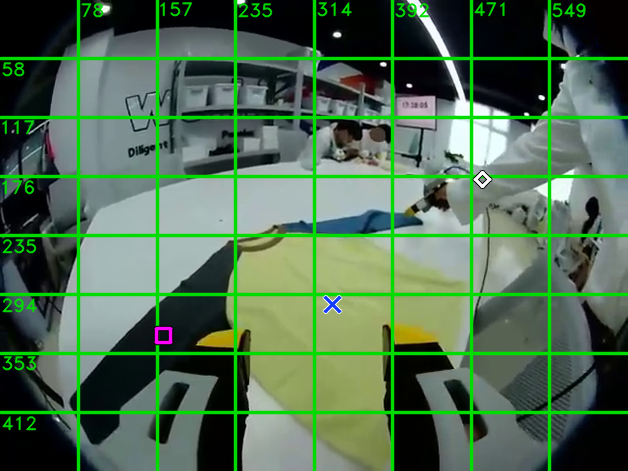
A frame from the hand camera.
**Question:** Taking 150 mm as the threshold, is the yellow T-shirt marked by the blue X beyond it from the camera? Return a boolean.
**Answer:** True

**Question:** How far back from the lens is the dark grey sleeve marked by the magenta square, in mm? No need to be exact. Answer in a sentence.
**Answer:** From the lens, the dark grey sleeve marked by the magenta square is about 200 mm away.

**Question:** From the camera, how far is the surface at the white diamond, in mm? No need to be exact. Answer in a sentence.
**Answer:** Along the camera's viewing axis, the surface at the white diamond is 378 mm out.

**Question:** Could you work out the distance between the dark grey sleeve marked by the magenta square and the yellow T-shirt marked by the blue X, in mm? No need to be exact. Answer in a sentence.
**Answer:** The real-world distance between the dark grey sleeve marked by the magenta square and the yellow T-shirt marked by the blue X is approximately 253 mm.

